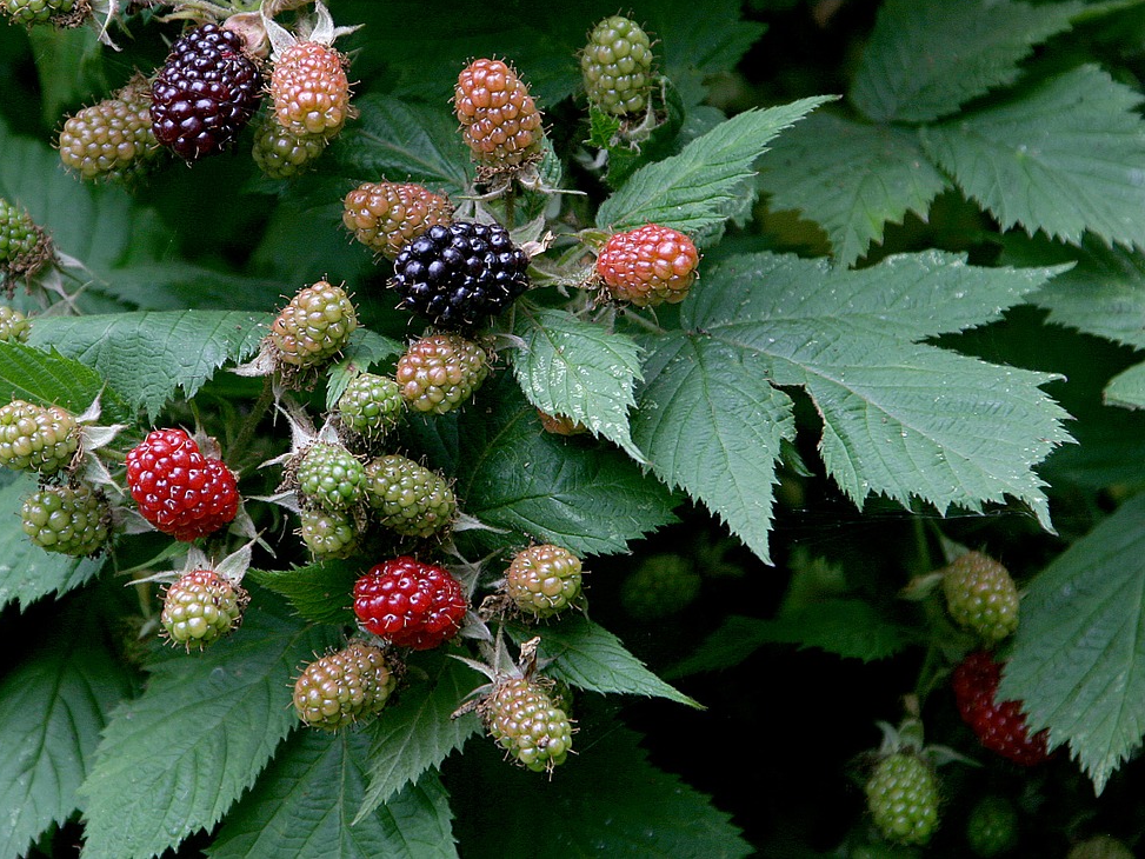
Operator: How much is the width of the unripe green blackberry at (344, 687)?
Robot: Roughly 0.010 m
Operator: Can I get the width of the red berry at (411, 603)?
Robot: Roughly 0.016 m
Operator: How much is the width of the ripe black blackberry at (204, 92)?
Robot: Roughly 0.015 m
